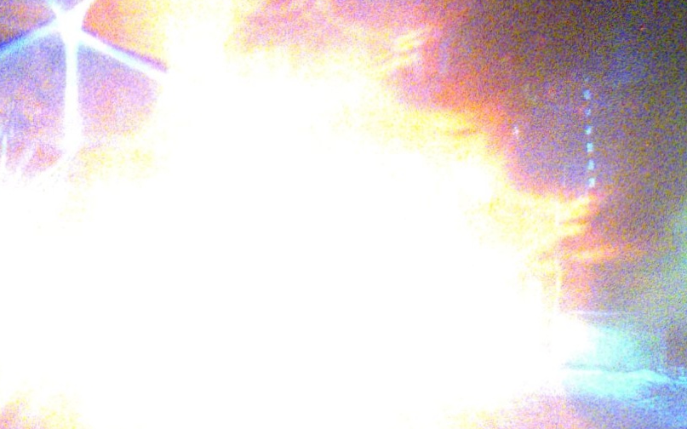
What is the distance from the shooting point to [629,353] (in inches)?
1094

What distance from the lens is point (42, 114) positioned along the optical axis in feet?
251

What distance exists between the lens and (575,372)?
2861 cm

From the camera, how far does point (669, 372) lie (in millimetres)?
26302
